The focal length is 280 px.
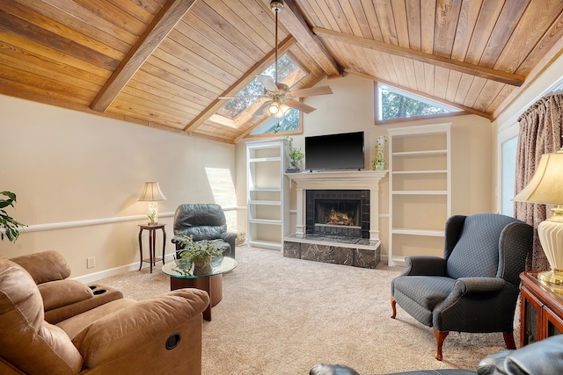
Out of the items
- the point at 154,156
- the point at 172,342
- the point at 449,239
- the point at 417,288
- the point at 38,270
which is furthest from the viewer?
the point at 154,156

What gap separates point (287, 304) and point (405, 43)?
306 centimetres

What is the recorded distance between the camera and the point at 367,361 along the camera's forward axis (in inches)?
81.8

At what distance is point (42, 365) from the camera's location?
1059 mm

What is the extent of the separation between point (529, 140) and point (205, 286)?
330cm

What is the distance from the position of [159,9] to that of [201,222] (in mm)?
3011

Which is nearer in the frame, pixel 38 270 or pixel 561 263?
pixel 561 263

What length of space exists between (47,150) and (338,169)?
4.21 meters

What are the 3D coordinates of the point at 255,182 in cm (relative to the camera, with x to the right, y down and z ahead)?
(-57, -12, 624)

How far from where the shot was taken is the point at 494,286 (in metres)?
2.05

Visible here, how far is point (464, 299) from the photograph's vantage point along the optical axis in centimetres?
208

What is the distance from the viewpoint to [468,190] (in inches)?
172

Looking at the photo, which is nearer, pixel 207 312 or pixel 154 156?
pixel 207 312

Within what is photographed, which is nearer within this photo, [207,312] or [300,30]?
[207,312]

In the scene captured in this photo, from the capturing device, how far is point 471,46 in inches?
98.5

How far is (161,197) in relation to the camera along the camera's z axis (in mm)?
4324

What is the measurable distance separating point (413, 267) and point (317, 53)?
331 cm

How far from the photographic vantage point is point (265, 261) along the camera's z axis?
4.84 m

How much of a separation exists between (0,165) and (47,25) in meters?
1.61

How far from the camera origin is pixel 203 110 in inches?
191

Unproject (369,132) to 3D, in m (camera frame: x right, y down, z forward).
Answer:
(1.55, -0.98, 5.00)

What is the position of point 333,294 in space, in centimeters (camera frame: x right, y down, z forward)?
(62, 128, 335)

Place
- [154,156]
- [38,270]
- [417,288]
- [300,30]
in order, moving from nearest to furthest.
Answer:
[38,270]
[417,288]
[300,30]
[154,156]
